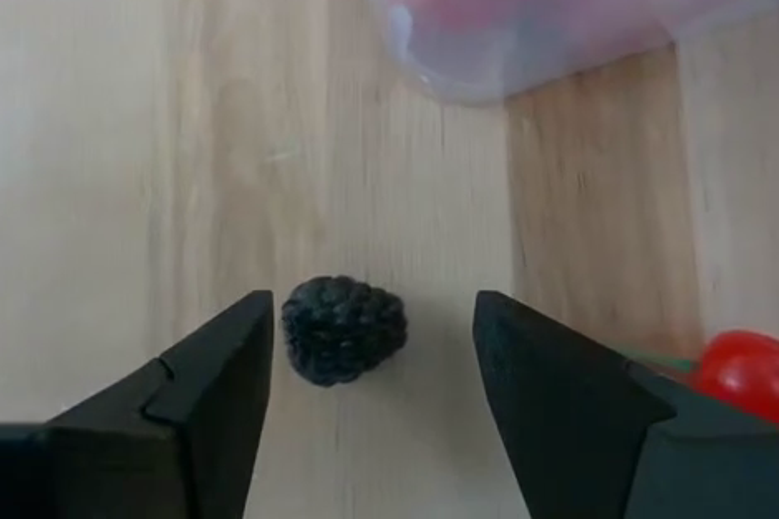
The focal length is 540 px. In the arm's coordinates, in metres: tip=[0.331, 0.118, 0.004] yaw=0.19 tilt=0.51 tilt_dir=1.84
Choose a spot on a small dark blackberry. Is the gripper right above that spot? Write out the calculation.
Small dark blackberry: pixel (343, 317)
Where the gripper would land: (384, 319)
Offset right in the image: about -0.008 m
Offset up in the image: about 0.001 m
Image right, in the arm's axes = (cos(yaw), sin(yaw)) = (cos(0.19), sin(0.19)) = (0.982, 0.189)
Image up, in the arm's axes = (-sin(yaw), cos(yaw)) = (-0.189, 0.982)
Move = offset right * image right + offset up * image up = -0.008 * (0.982, 0.189) + 0.001 * (-0.189, 0.982) = (-0.008, -0.001) m
New position = tip + move = (0.331, 0.118) + (-0.008, -0.001) = (0.323, 0.117) m
Distance to move = sqrt((-0.008)^2 + (-0.001)^2) = 0.008 m
Lined up (within 0.02 m)? 0.008 < 0.02, so yes
